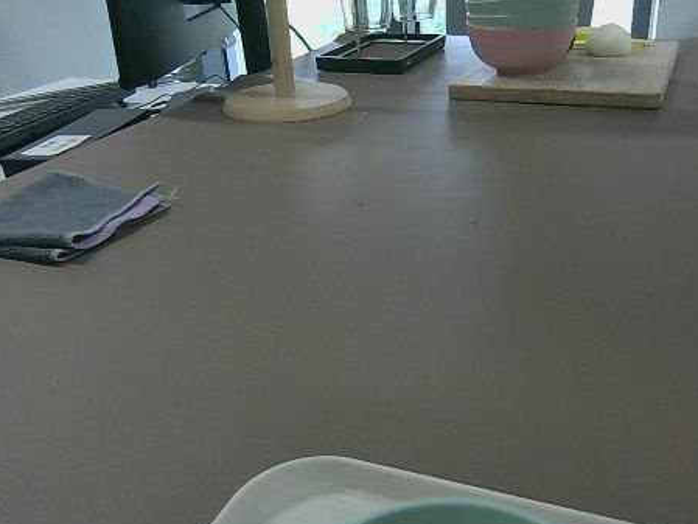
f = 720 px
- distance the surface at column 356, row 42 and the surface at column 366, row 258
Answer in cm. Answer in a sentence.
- The actual distance between the surface at column 356, row 42 and the surface at column 366, row 258 is close to 66.6 cm.
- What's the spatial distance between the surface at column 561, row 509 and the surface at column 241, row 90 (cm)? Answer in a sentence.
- The actual distance between the surface at column 561, row 509 and the surface at column 241, row 90 is close to 74.1 cm.
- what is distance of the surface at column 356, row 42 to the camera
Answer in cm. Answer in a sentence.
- In this image, the depth of the surface at column 356, row 42 is roughly 106.8 cm.
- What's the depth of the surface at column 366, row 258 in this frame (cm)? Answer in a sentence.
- In this image, the depth of the surface at column 366, row 258 is roughly 48.1 cm.
